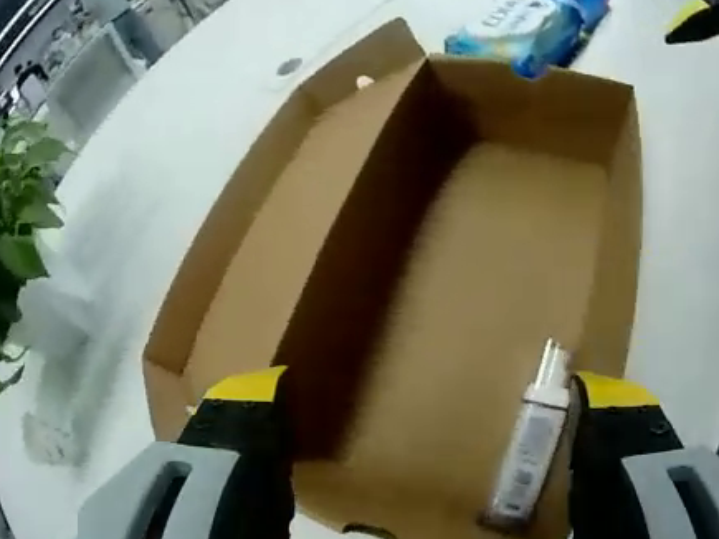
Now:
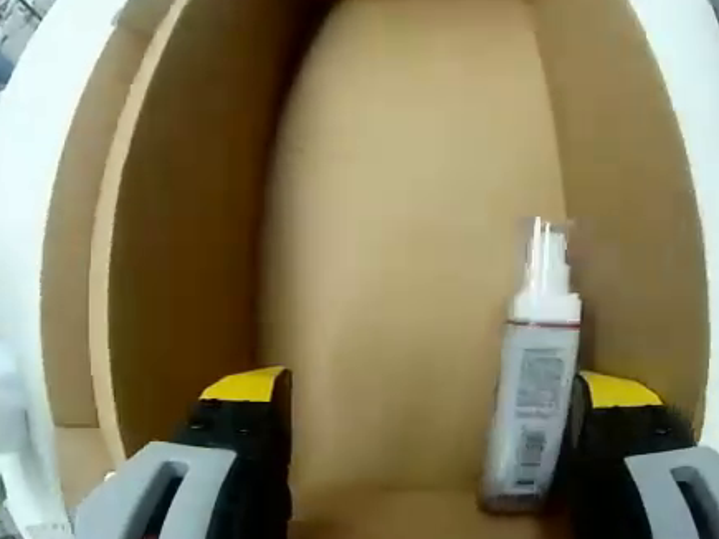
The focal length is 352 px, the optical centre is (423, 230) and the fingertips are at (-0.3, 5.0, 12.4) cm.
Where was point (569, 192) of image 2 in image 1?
[586, 326]
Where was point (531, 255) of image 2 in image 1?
[542, 361]
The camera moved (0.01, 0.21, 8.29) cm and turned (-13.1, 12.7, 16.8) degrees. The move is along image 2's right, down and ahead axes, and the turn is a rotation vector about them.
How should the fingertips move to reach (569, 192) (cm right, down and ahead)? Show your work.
In image 1: (586, 326)
Lens distortion: too large to triangulate
Depth ≈ 14.9 cm
Right of the camera ≈ 6.6 cm
Down from the camera ≈ -1.7 cm
From the fingertips = (right, down, depth) - fingertips = (6.6, -1.7, 14.9) - (-0.3, 5.0, 12.4) = (6.9, -6.7, 2.5) cm
Is that point where the fingertips would close? no
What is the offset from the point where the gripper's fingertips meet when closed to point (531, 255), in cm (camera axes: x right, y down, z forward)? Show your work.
In image 1: (542, 361)
Lens distortion: too large to triangulate
Depth ≈ 12.9 cm
Right of the camera ≈ 4.1 cm
Down from the camera ≈ 1.0 cm
From the fingertips = (right, down, depth) - fingertips = (4.1, 1.0, 12.9) - (-0.3, 5.0, 12.4) = (4.4, -4.0, 0.5) cm
Is that point where the fingertips would close? no
